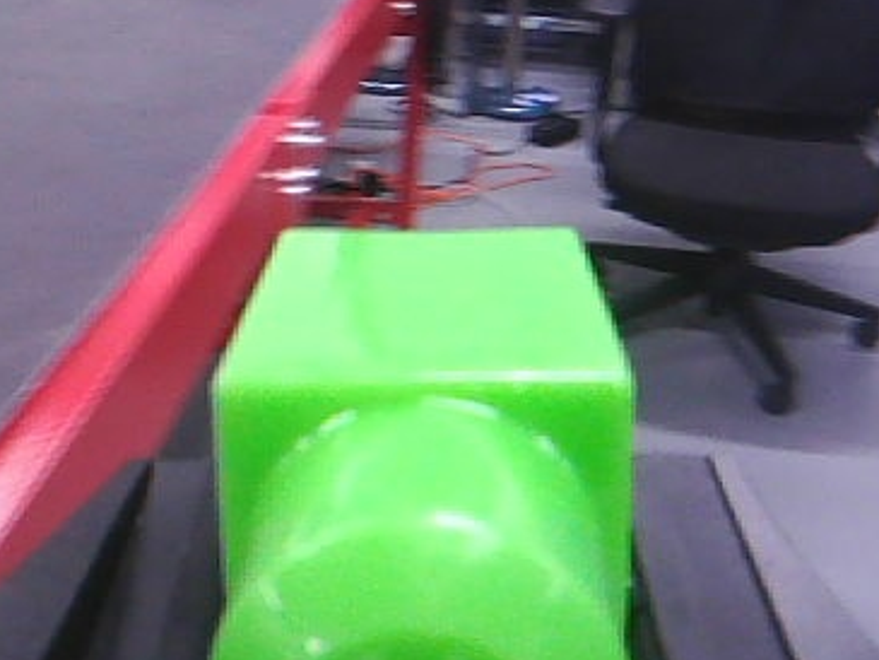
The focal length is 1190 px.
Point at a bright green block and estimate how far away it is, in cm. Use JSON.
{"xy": [427, 389], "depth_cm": 9.2}
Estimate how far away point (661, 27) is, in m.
2.321
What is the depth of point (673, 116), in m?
2.346
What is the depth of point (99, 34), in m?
1.329
